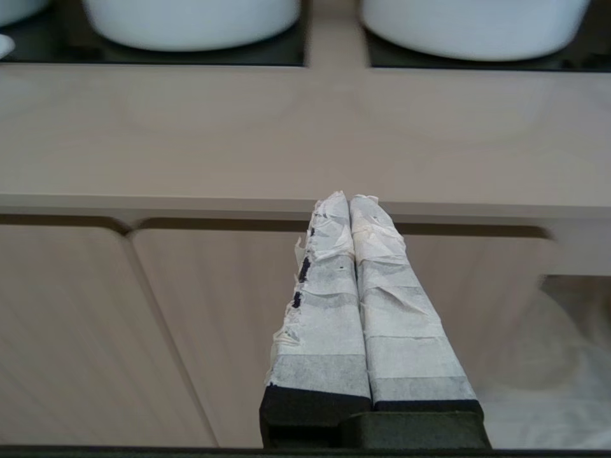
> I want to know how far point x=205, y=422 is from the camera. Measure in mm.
678 mm
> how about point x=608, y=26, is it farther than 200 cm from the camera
no
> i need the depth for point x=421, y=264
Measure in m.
0.402 m
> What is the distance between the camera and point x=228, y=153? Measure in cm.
41.1 cm
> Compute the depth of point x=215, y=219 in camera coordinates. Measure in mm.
389 mm
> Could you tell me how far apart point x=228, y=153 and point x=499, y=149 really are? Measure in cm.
27.3 cm
